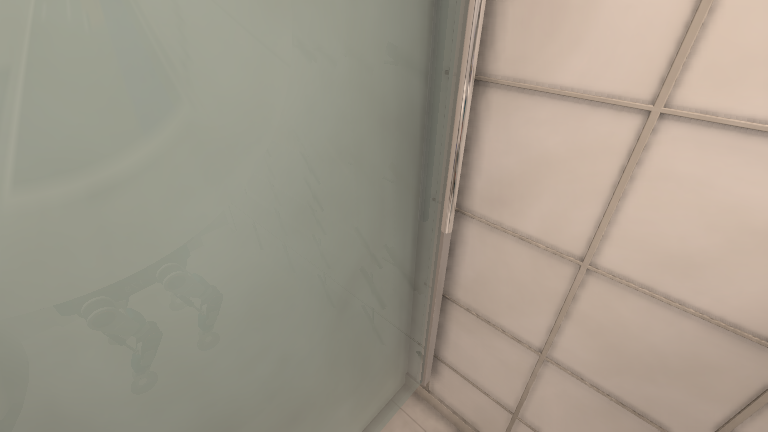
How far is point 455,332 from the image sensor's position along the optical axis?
102.0 centimetres

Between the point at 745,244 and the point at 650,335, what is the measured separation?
23.3 cm

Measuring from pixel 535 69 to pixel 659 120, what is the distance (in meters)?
0.197

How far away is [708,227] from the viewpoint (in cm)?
49.7

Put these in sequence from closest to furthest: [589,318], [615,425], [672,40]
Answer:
[672,40]
[589,318]
[615,425]

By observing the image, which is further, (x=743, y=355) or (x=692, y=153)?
(x=743, y=355)

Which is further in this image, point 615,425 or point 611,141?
point 615,425

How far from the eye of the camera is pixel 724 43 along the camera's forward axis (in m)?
0.411

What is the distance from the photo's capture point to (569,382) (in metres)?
0.800

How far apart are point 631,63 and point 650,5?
0.070 meters

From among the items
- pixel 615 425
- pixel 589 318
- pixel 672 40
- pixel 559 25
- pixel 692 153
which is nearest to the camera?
pixel 672 40

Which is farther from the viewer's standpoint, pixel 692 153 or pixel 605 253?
pixel 605 253

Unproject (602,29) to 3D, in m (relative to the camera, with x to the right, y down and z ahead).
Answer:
(0.315, -0.269, 0.484)

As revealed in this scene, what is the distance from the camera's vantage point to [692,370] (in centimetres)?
59.7

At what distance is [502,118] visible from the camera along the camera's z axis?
2.100ft

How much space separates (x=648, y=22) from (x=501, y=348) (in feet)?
2.537

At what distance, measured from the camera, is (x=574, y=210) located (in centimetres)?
62.0

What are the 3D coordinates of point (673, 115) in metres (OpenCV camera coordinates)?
(0.406, -0.141, 0.471)

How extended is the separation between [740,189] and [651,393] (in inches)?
17.60

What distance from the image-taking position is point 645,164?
51.7 cm

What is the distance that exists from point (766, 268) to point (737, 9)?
34.8cm

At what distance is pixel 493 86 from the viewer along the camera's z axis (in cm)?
62.6

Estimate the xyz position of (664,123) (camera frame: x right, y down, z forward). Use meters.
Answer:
(0.402, -0.133, 0.481)
